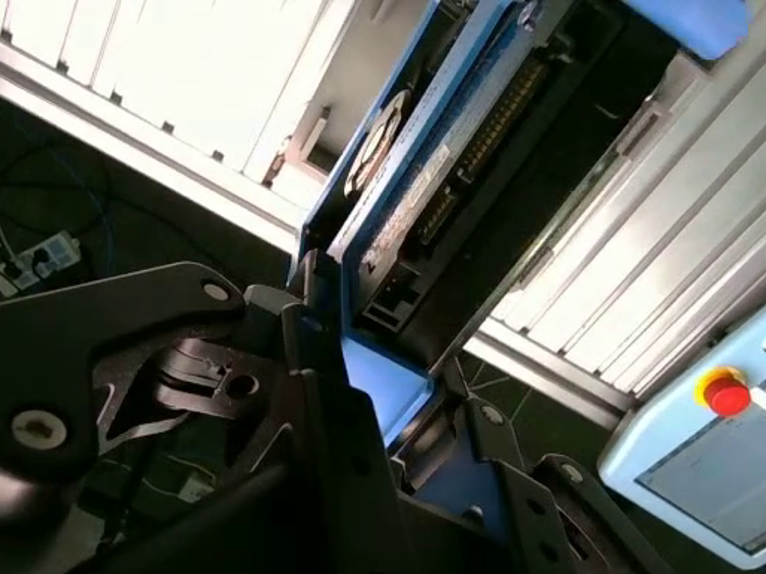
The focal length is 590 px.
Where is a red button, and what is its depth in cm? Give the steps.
Location: (727, 398)
Endpoints: (713, 382), (742, 410)
Span in the image = √((742 - 713)² + (410 - 382)²) = 40 px
Physical span ≈ 3.0 cm
Distance from the camera = focal length × physical span / span in the image = 590 × 3.0 / 40 = 44.2 cm
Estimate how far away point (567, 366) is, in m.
0.50
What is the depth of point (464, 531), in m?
0.09
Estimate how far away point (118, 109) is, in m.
0.42
